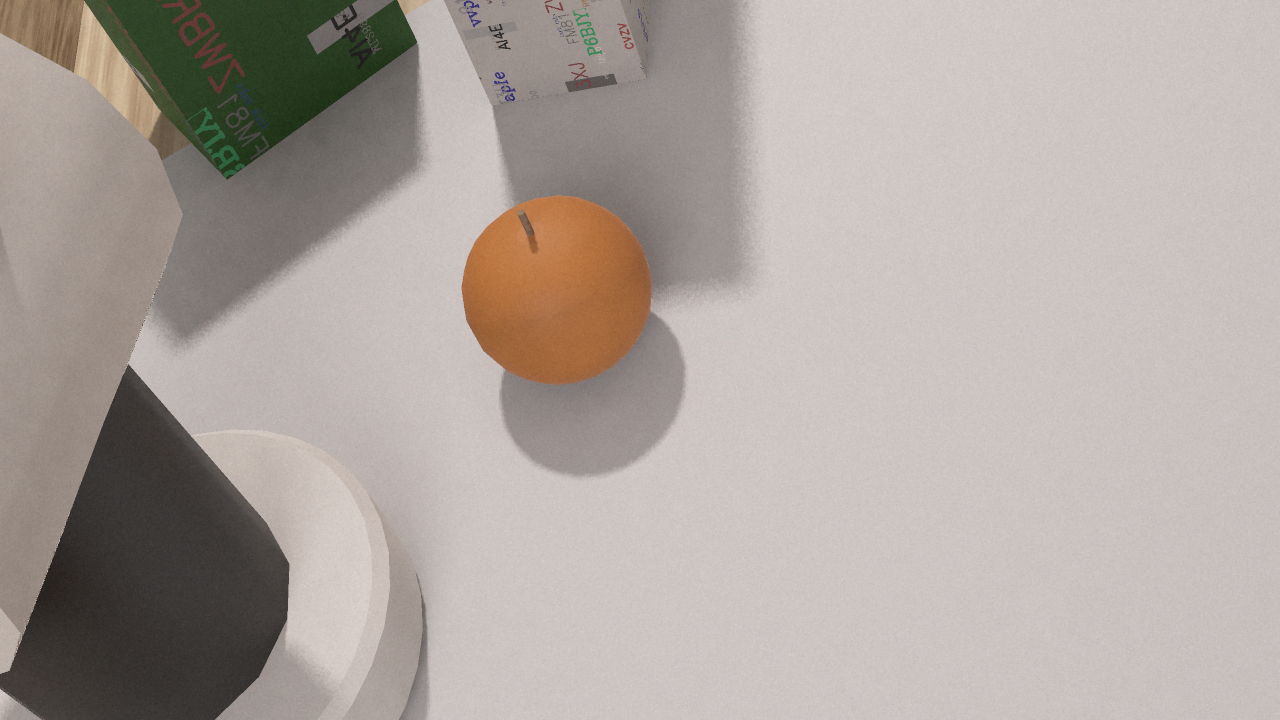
Which is further off, the point at (402, 615) or the point at (362, 21)?
=> the point at (362, 21)
Which is further off, the point at (490, 261) or the point at (351, 33)?
=> the point at (351, 33)
Which is further off, the point at (111, 426) or the point at (477, 120)?
=> the point at (477, 120)
Estimate how far from the lens the point at (121, 623) is.
=> around 39.2 centimeters
Please estimate how far the point at (362, 21) lies from the point at (351, 33).
=> around 0.7 centimeters
How far off is the point at (121, 623) from the point at (477, 120)?
=> around 28.3 centimeters
